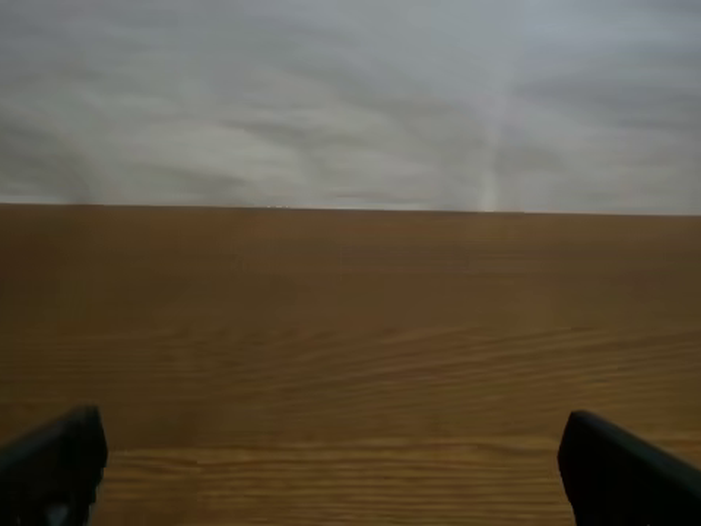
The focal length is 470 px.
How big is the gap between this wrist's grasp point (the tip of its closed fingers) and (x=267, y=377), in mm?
270

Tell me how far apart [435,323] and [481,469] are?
0.152 metres

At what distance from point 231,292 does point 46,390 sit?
174 mm

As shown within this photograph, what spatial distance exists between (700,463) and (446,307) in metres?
0.214

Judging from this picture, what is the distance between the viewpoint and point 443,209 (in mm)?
667

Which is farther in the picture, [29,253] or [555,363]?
[29,253]

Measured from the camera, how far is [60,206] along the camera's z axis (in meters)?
0.590

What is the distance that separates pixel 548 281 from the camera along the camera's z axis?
51.6cm

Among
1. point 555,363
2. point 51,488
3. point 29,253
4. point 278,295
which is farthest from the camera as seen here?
point 29,253

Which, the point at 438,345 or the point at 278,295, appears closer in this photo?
the point at 438,345

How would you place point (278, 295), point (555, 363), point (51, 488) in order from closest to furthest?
point (51, 488) → point (555, 363) → point (278, 295)

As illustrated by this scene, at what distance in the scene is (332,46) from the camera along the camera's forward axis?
55.0cm

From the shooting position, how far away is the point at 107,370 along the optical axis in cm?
34.8

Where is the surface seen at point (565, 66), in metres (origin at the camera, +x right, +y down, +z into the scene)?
(0.263, -0.240, 0.589)

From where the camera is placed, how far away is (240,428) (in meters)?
0.312

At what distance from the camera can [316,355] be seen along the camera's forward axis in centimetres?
38.1

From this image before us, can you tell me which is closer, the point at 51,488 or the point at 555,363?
the point at 51,488

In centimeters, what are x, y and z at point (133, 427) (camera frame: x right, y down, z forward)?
(-14.4, 10.9, 30.6)

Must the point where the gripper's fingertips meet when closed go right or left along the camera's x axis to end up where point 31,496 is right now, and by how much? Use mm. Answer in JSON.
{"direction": "left", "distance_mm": 49}

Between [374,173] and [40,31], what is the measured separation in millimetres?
421

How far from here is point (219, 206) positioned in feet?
2.051

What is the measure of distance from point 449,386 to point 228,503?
17.9 cm

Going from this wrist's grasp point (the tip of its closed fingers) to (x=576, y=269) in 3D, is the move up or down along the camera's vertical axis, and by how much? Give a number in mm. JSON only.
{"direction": "up", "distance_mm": 29}

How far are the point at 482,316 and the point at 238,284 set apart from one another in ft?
0.774

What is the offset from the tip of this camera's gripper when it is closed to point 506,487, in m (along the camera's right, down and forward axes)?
(0.099, 0.100, 0.194)

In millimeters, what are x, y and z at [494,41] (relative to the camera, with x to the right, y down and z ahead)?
(170, -262, 567)

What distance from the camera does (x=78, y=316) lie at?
0.401 meters
